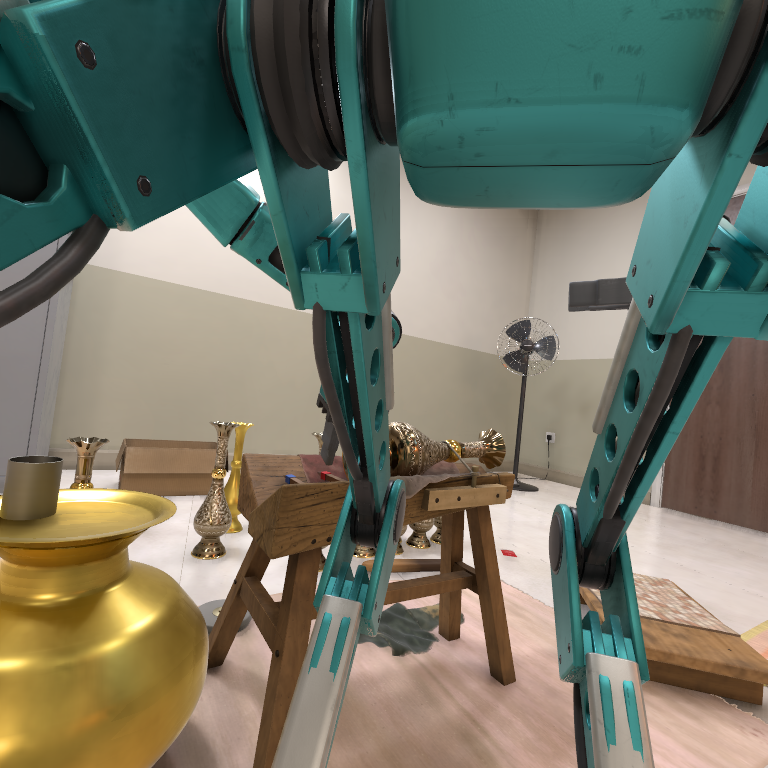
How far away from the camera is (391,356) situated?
34.2 centimetres

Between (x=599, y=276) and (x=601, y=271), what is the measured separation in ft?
0.13

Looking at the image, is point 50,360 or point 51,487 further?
point 50,360

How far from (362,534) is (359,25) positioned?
14.87 inches

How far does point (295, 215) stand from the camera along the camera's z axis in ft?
0.76

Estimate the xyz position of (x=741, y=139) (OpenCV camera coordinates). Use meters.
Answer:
(0.134, -0.091, 0.157)

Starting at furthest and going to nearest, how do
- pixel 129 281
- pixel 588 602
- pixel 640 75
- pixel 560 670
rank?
pixel 129 281 > pixel 588 602 > pixel 560 670 > pixel 640 75

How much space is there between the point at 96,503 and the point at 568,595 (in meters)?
0.59

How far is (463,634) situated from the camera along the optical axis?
36.24 inches

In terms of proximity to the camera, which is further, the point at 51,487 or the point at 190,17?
the point at 51,487

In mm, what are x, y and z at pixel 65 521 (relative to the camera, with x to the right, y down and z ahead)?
(-378, 163, 498)

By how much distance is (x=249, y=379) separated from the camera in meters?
2.49

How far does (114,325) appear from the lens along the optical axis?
83.37 inches

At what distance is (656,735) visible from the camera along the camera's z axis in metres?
0.68

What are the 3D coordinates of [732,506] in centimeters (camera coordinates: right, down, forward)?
(202.7, 71.2, 244.4)

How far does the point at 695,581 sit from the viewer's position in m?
1.43

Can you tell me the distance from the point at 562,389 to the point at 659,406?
11.382 feet

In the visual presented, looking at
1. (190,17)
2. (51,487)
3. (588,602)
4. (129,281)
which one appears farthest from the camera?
(129,281)

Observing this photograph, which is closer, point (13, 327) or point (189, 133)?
point (189, 133)

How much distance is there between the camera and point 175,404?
2276 millimetres

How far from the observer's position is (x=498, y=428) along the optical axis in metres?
3.65

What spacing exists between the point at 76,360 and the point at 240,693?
1957 millimetres

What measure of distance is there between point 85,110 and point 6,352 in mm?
1914
